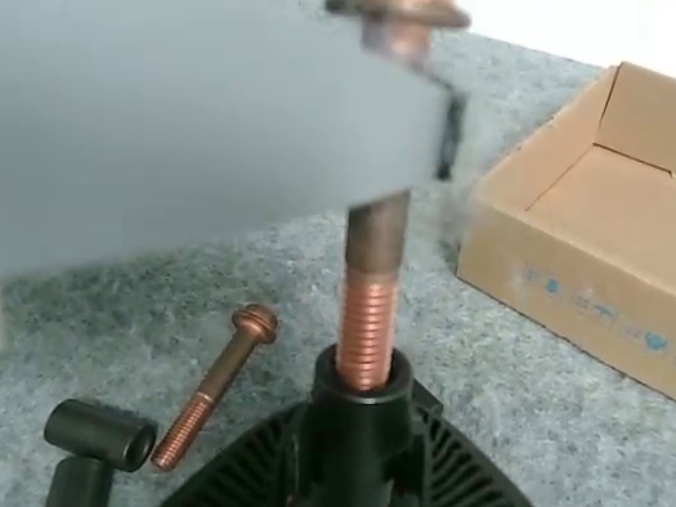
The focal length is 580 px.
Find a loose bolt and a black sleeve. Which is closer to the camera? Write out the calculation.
Loose bolt: pixel (216, 386), depth: about 22.9 cm
Black sleeve: pixel (359, 430), depth: about 10.6 cm
Comparison: 10.6 < 22.9
Answer: black sleeve
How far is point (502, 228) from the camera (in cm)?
24.3
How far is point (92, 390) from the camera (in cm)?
23.5
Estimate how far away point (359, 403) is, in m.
0.103
